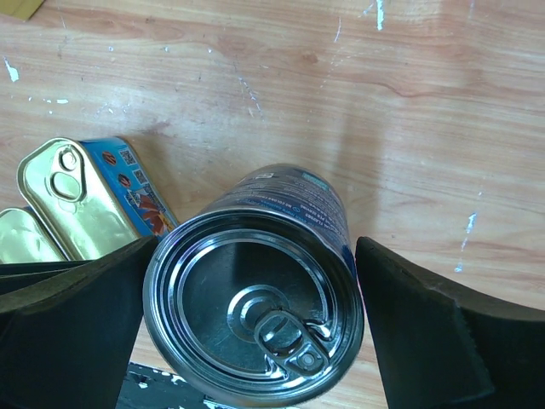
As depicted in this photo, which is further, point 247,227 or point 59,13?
point 59,13

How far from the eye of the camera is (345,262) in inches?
4.57

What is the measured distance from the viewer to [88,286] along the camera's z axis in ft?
0.310

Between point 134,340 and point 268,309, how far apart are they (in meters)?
0.054

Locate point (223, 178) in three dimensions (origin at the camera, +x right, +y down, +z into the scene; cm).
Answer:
(-3.2, -1.6, 22.9)

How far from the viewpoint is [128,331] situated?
12.1cm

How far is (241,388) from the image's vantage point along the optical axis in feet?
0.432

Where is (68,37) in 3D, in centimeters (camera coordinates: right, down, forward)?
(-13.6, -11.2, 22.2)

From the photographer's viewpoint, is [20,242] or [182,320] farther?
[20,242]

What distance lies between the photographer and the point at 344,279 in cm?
11.7

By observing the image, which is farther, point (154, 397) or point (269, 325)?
point (154, 397)

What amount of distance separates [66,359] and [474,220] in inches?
8.74

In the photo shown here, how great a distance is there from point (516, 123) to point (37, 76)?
1.033ft

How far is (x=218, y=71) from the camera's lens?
0.693 ft

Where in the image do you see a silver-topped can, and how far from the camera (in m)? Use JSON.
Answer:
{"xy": [256, 315], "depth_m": 0.130}

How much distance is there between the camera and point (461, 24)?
0.183 m

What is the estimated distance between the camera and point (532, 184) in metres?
0.197
